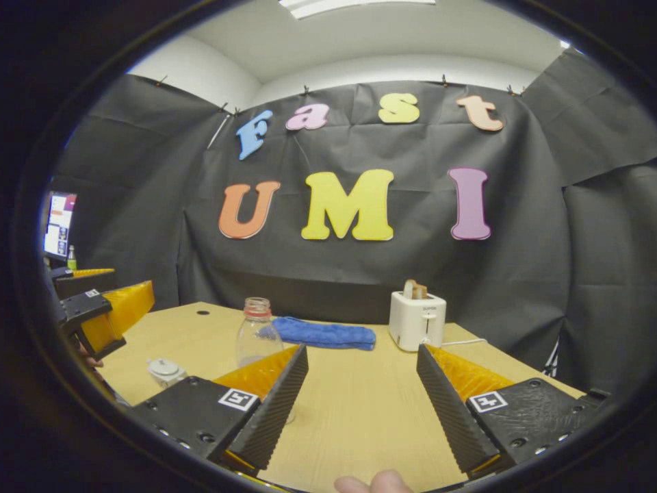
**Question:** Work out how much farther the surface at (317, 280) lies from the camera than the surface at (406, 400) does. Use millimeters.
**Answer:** 532 millimeters

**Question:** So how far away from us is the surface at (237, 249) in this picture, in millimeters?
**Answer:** 930 millimeters

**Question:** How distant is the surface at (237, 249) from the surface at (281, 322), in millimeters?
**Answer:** 426 millimeters

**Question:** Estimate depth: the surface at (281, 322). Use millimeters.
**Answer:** 704 millimeters

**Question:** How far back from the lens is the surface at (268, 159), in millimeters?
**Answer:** 957 millimeters

